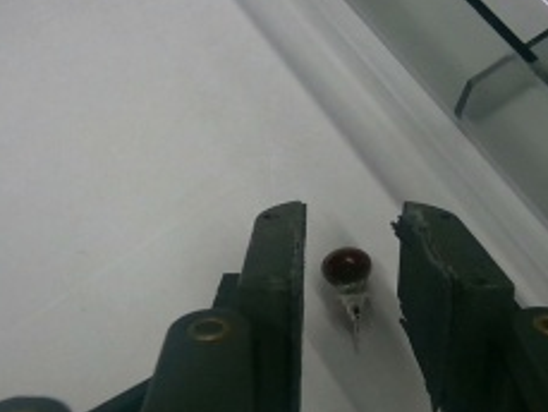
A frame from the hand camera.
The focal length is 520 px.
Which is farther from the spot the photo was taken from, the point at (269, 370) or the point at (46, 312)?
the point at (46, 312)
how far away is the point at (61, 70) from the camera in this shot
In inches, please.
6.0 inches
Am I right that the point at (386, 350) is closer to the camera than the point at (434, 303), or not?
no
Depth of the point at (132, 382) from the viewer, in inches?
4.8 inches
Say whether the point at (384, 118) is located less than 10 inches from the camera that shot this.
yes
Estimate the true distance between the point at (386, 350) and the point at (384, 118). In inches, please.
2.3 inches
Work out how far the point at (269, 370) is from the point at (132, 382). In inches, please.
2.5 inches
